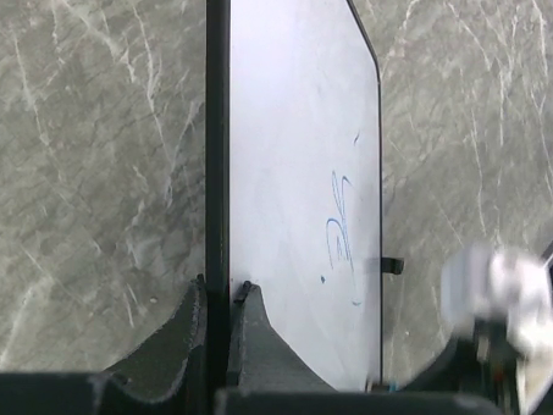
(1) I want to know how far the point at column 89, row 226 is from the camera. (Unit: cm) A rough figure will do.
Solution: 31 centimeters.
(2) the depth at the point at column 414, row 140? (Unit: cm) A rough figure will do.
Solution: 47 centimeters.
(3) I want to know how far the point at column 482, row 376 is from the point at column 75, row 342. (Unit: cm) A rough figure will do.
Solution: 25 centimeters.
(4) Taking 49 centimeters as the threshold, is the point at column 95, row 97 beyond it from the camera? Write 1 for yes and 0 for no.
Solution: 0
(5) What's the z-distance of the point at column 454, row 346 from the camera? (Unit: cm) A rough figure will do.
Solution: 29 centimeters.
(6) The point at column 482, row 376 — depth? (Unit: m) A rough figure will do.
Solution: 0.27 meters.
